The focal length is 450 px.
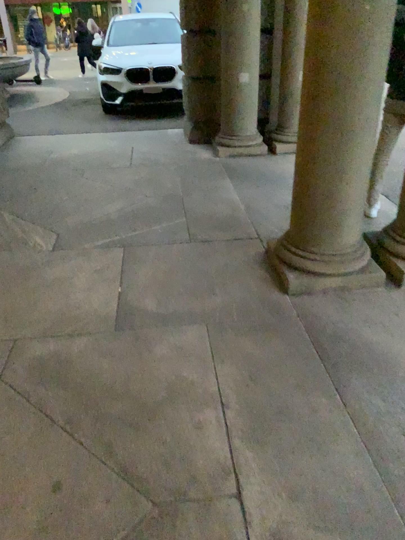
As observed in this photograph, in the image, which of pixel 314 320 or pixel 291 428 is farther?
pixel 314 320

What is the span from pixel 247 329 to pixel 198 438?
741 mm

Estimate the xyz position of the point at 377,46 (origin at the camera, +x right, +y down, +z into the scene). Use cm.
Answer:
(82, -102, 210)

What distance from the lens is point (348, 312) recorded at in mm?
2475

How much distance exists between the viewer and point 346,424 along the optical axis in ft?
5.88

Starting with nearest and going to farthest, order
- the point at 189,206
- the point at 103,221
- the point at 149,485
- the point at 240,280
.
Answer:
the point at 149,485
the point at 240,280
the point at 103,221
the point at 189,206

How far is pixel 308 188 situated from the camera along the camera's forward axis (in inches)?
98.6

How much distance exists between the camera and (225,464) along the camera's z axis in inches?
64.6

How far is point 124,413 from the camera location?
1.86 m

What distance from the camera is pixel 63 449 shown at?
1710mm

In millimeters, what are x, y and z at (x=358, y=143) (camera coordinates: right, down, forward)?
(809, -622, 2314)

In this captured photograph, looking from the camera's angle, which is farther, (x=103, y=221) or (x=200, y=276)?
(x=103, y=221)

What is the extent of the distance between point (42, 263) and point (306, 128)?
6.15 ft

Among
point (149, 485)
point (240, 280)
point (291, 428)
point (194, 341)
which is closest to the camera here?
point (149, 485)

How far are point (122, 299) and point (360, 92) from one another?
167cm

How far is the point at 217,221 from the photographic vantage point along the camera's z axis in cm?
358

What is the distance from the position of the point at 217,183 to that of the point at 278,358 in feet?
8.35

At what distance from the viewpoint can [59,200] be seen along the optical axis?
4055 mm

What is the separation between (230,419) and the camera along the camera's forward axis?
1.82 m

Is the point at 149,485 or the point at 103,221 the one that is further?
the point at 103,221

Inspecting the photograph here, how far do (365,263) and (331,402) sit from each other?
111cm

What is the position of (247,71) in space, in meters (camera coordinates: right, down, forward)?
(0.50, -2.13, 4.96)

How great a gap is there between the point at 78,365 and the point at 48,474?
582 mm
